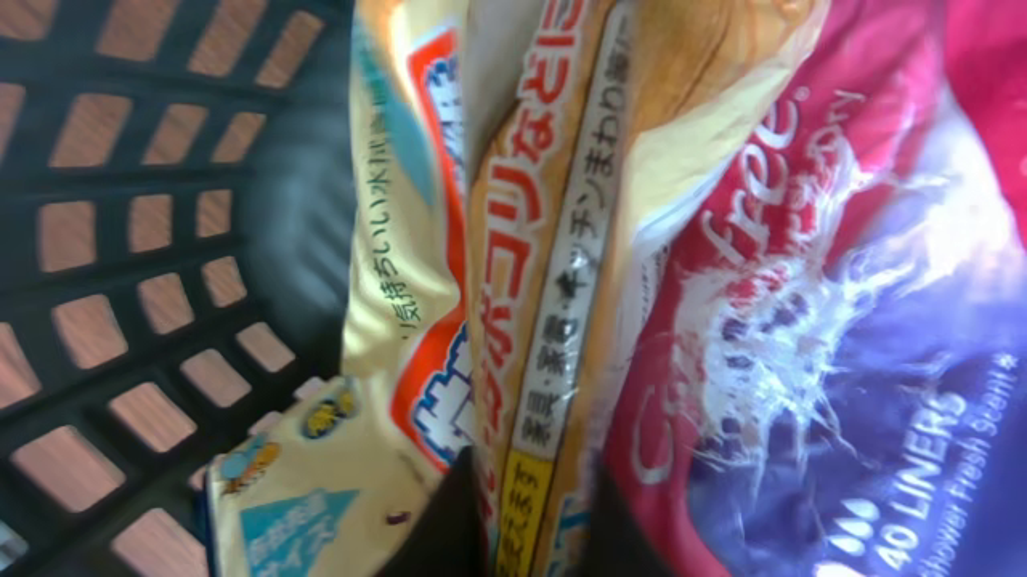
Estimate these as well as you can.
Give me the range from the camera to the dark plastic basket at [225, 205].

18.3 cm

